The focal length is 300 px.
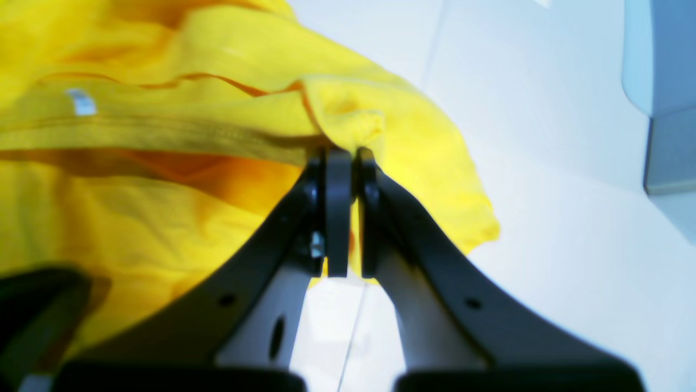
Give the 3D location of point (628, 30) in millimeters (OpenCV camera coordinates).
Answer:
(344, -204, 359)

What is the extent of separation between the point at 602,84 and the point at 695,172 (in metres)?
0.134

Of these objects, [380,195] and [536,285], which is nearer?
[380,195]

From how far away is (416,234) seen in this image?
0.250ft

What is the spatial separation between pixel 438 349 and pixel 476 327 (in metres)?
0.013

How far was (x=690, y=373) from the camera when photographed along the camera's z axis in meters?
0.328

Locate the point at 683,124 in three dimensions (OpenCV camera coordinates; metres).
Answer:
(0.385, -0.083, 0.336)

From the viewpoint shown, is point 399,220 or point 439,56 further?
point 439,56

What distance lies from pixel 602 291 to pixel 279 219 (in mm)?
379

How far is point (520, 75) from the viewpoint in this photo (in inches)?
12.27

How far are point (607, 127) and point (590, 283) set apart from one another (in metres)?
0.180

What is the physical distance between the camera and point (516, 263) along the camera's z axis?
0.289 m

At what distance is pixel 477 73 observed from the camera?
0.298 m

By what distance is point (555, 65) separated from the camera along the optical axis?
326mm

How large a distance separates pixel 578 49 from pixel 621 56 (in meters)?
0.071

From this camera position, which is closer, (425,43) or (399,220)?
(399,220)

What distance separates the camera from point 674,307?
13.22 inches

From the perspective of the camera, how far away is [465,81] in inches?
11.56

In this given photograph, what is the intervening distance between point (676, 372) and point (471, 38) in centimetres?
43.0

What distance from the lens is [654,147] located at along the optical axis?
35.4 cm

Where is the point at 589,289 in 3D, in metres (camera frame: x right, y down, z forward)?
(0.251, 0.097, 0.308)
